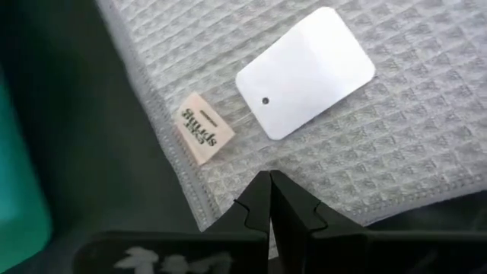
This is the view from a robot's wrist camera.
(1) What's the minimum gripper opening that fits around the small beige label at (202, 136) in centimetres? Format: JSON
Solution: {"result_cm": 3.1}
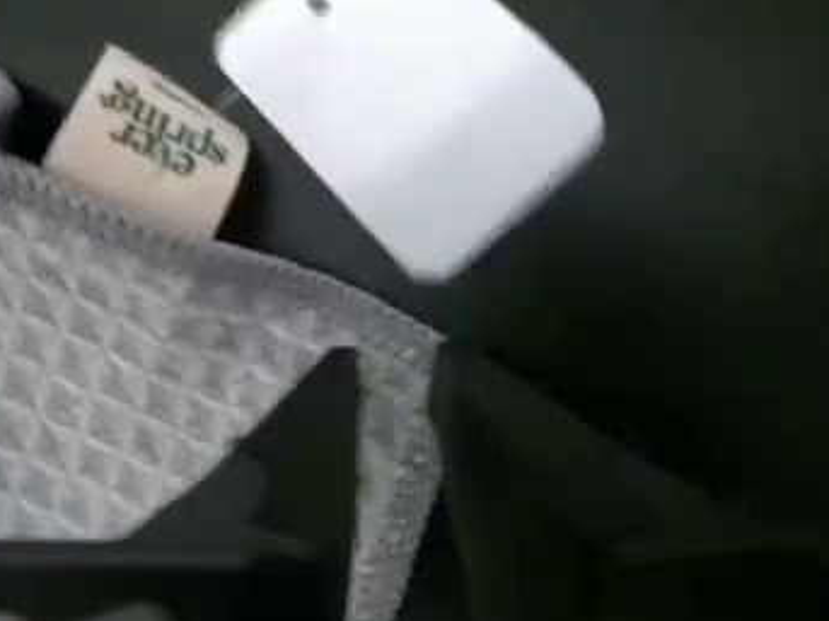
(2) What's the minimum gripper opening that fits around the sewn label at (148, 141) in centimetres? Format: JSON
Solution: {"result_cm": 1.8}
